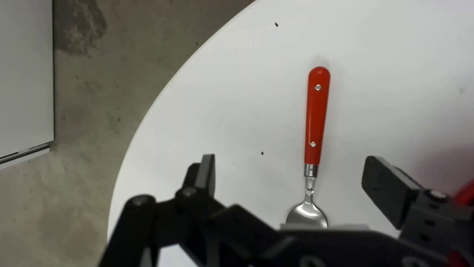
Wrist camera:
With fingers that open to 0.03 metres, is the red handle located at column 320, row 76 narrow enough for the gripper to close around it? (Y/N)
Y
With the spoon located at column 306, row 214 as the fixed target, is the red handle located at column 320, row 76 moved down or up in the image?
down
